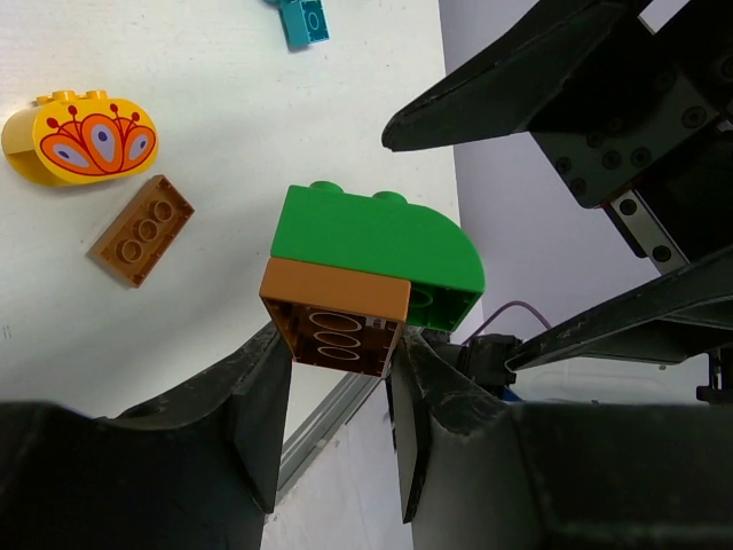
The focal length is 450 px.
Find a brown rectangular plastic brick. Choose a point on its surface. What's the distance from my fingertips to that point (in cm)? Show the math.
Where the fingertips would meet: at (342, 329), depth: about 14.9 cm
Brown rectangular plastic brick: at (133, 243), depth: about 26.2 cm
Ahead = object depth - fingertip depth = 26.2 - 14.9 = 11.3 cm
Right of the fingertips: about -12.7 cm
Down from the fingertips: about -3.8 cm
Total distance = sqrt(ahead^2 + right^2 + down^2) = sqrt(11.3^2 + (-12.7)^2 + (-3.8)^2) = 17.4 cm
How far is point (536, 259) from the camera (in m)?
0.790
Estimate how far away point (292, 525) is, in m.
0.415
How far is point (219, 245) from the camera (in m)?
0.327
